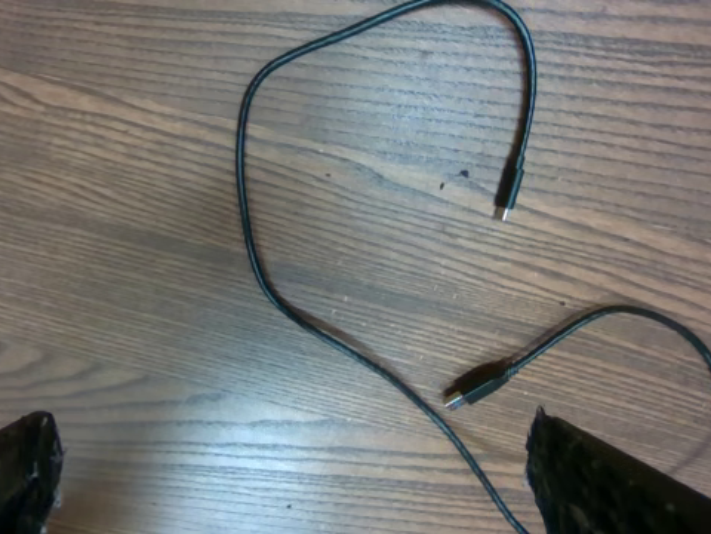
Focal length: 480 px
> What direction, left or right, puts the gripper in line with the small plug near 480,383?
Looks like right.
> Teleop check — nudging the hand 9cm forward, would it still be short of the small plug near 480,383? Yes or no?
yes
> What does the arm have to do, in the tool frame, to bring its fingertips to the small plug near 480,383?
Shift 11.2cm to the right, 12.2cm down and 16.4cm forward.
